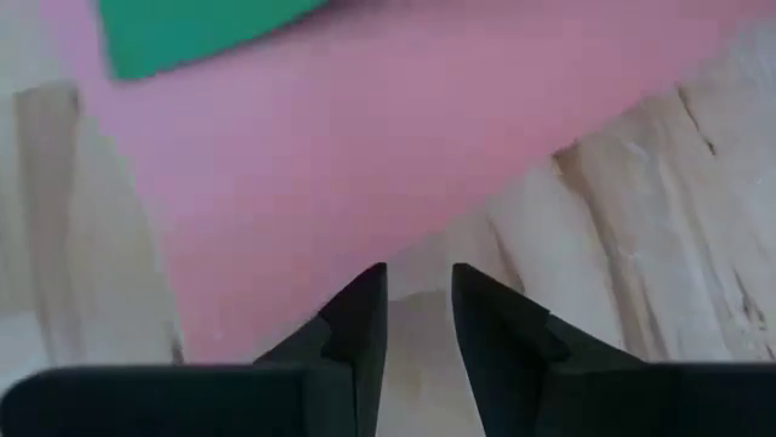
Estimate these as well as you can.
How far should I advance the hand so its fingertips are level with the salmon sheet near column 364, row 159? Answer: Approx. 3.1 cm
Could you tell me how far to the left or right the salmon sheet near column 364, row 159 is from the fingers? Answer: Left 1.7 cm
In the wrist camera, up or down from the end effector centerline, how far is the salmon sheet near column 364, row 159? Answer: Up 2.9 cm
